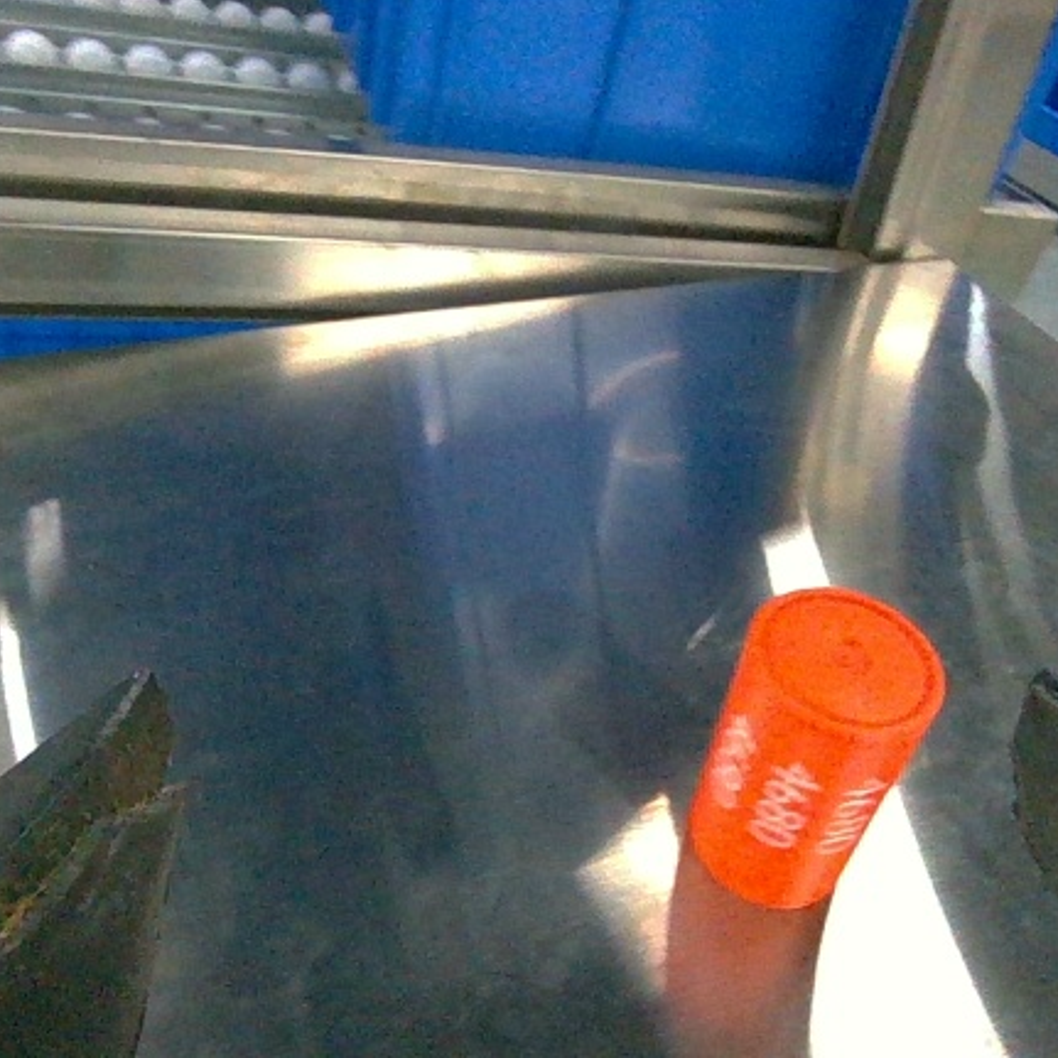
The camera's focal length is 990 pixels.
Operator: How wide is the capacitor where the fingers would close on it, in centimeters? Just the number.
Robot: 4.4
